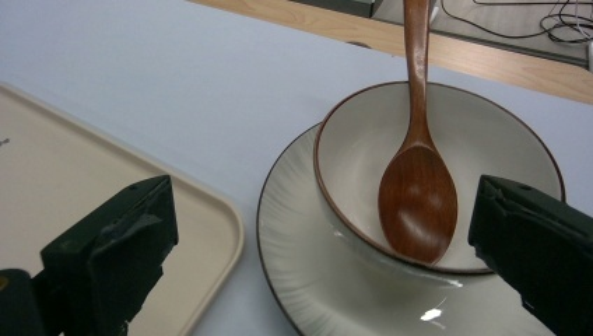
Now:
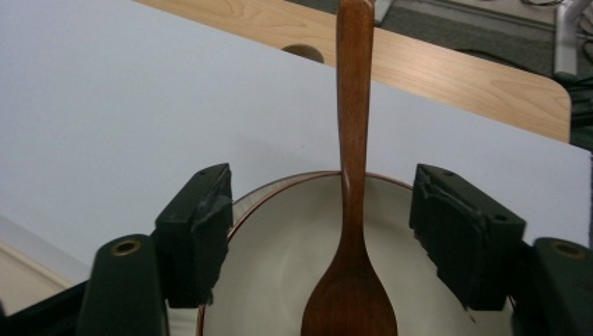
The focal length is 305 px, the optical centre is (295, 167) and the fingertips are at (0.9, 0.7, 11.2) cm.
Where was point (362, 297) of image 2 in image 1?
[426, 162]
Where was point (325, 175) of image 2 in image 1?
[393, 83]
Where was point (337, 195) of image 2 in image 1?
[405, 99]
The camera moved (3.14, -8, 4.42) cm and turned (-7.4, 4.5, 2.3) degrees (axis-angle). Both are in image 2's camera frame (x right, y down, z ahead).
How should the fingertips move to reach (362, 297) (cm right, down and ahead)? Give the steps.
Same point in image 1: (426, 162)
Lens distortion: small
Without the rotation = (426, 162) rotated by (7.4, -4.5, -2.3) degrees = (399, 118)
Disparity in y = 118 - 297 = -179 px
Pixels from centre = 118 - 167 = -49 px
Depth = (focal length × move down - pixels from centre × move ahead) / disparity = (305 × (-8) - (-49) × 4.42) / (-179) = (-2440 - (-216.58)) / (-179) = -2223.42 / (-179) = 12.4 cm
Right of the camera = (x - centre x) × depth / focal length = (362 - 295) × 12.4 / 305 = 2.7 cm
Down from the camera = (y - centre y) × depth / focal length = (297 - 167) × 12.4 / 305 = 5.3 cm
Offset = (right, down, depth) - fingertips = (2.7, 5.3, 12.4) - (0.9, 0.7, 11.2) = (1.8, 4.6, 1.2) cm
Would closing now pinch that exact spot? no
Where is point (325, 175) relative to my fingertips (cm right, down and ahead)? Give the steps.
Same point in image 1: (393, 83)
Lens distortion: small
Without the rotation = (393, 83) rotated by (7.4, -4.5, -2.3) degrees = (367, 38)
Disparity in y = 38 - 175 = -137 px
Pixels from centre = 38 - 167 = -129 px
Depth = (focal length × move down - pixels from centre × move ahead) / disparity = (305 × (-8) - (-129) × 4.42) / (-137) = (-2440 - (-570.18)) / (-137) = -1869.82 / (-137) = 13.6 cm
Right of the camera = (x - centre x) × depth / focal length = (325 - 295) × 13.6 / 305 = 1.3 cm
Down from the camera = (y - centre y) × depth / focal length = (175 - 167) × 13.6 / 305 = 0.4 cm
Offset = (right, down, depth) - fingertips = (1.3, 0.4, 13.6) - (0.9, 0.7, 11.2) = (0.4, -0.3, 2.4) cm
Would closing now pinch that exact spot? no
